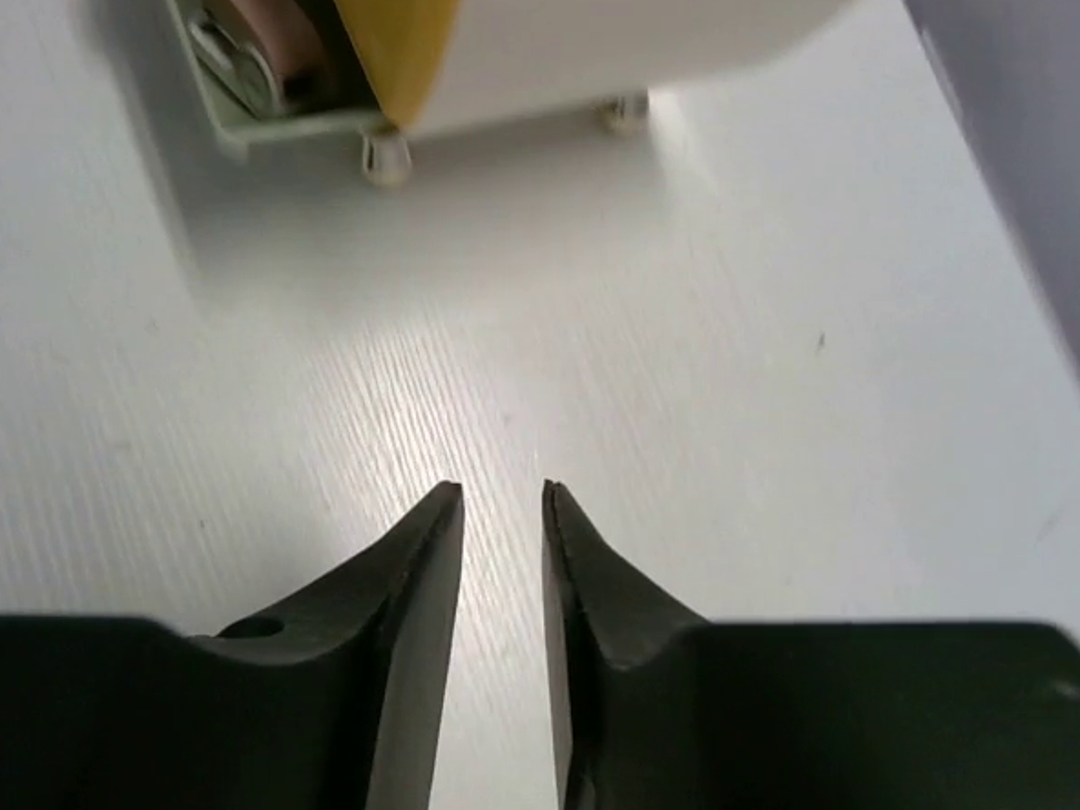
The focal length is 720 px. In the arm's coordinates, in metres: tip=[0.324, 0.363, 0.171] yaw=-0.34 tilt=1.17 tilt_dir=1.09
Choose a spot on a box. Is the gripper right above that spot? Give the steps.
Box: pixel (641, 19)
Spot straight below the gripper: (398, 552)
Gap right in the picture ≈ 0.045 m
Gap up in the picture ≈ 0.149 m
Picture right, in the arm's axes = (cos(yaw), sin(yaw)) = (cos(-0.34), sin(-0.34)) = (0.943, -0.333)
Picture up, in the arm's axes = (-sin(yaw), cos(yaw)) = (0.333, 0.943)
Move = gap right * picture right + gap up * picture up = 0.045 * (0.943, -0.333) + 0.149 * (0.333, 0.943) = (0.092, 0.126) m
New position = tip + move = (0.324, 0.363) + (0.092, 0.126) = (0.416, 0.489) m
Distance to move = sqrt(0.092^2 + 0.126^2) = 0.156 m
Lined up (within 0.02 m)? 0.156 >= 0.02, so no
